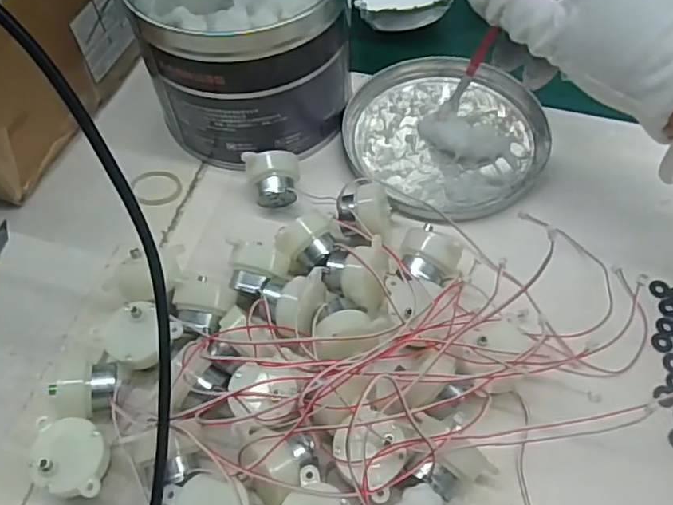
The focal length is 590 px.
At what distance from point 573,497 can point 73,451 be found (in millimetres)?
227

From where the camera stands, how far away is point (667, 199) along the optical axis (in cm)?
34.7

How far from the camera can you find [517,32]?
0.985ft

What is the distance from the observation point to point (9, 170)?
1.116 feet

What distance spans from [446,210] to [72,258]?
224 mm

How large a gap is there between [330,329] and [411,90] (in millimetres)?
202

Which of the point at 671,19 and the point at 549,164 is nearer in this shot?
the point at 671,19

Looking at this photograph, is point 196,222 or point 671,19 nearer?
point 671,19

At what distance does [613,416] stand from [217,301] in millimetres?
205

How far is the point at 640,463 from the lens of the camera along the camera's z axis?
0.275m

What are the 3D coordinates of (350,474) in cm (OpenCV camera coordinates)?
(0.6, 9.7, 25.7)

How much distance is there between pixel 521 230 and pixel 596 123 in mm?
96

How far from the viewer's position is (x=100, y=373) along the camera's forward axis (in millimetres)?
285

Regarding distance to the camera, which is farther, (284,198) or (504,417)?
(284,198)

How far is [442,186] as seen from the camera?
14.41 inches

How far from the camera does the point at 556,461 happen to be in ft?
0.911

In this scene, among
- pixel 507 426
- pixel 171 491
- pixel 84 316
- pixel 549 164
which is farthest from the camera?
pixel 549 164

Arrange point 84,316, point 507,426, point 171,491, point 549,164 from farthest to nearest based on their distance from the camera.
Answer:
1. point 549,164
2. point 84,316
3. point 507,426
4. point 171,491

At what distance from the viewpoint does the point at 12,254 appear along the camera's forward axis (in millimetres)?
349

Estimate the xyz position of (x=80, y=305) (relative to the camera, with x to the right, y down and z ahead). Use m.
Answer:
(-0.142, 0.030, 0.329)

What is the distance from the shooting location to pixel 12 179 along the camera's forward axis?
0.347m

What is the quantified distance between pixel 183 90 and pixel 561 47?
0.201m

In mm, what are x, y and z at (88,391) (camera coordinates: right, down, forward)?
(-116, 65, 277)
